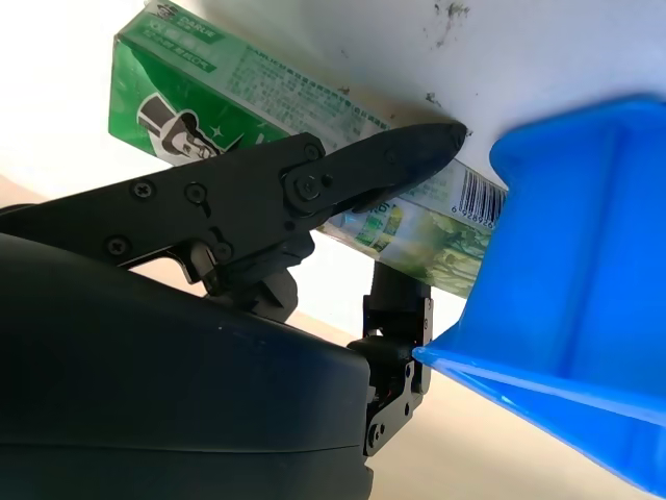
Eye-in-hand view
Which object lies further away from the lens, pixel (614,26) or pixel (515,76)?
pixel (515,76)

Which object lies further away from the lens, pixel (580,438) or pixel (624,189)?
pixel (580,438)

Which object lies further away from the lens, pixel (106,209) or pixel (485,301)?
pixel (485,301)

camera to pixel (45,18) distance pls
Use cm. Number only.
15.9

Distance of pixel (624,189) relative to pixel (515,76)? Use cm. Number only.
3.9

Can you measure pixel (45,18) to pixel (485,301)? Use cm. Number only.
19.2

